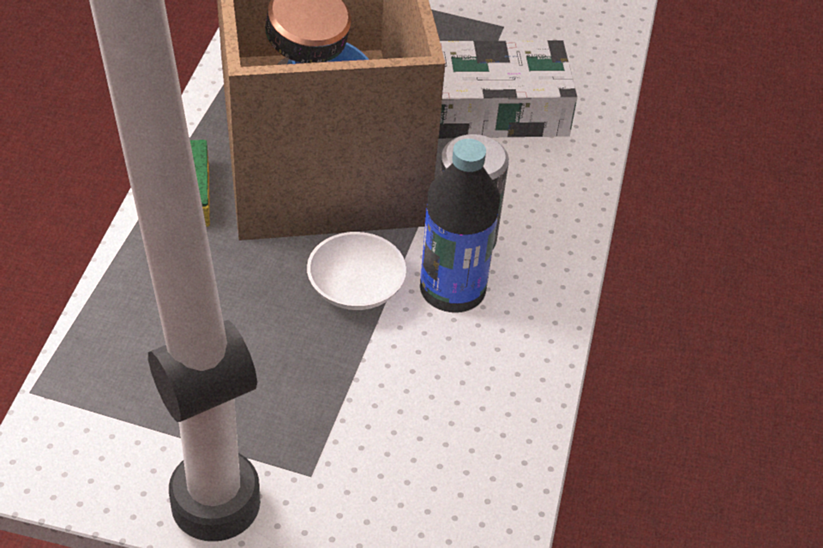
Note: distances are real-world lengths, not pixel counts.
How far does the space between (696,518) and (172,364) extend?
4.108 feet

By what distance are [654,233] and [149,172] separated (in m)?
1.67

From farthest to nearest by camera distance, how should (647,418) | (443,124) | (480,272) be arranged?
(647,418)
(443,124)
(480,272)

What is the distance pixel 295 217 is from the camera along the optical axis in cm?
136.2

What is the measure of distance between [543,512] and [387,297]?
26.2cm

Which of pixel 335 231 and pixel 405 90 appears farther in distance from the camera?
pixel 335 231

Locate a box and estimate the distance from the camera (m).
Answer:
(507, 89), 1.465 m

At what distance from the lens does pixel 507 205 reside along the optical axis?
1432 mm

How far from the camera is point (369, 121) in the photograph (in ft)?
4.20

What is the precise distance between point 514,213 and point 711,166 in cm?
123.6

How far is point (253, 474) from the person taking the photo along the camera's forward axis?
115.0 cm

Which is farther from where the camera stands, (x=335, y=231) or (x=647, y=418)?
(x=647, y=418)

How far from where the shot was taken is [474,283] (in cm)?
130.2

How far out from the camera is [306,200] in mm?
1347

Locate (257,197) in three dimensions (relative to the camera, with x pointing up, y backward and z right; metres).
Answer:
(0.077, -1.333, -0.154)

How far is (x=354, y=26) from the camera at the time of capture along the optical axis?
155.6cm

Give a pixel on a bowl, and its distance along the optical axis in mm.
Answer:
[356,271], 1352 mm

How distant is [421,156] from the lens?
1325 mm

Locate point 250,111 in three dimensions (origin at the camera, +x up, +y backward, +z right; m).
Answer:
(0.152, -1.247, -0.150)
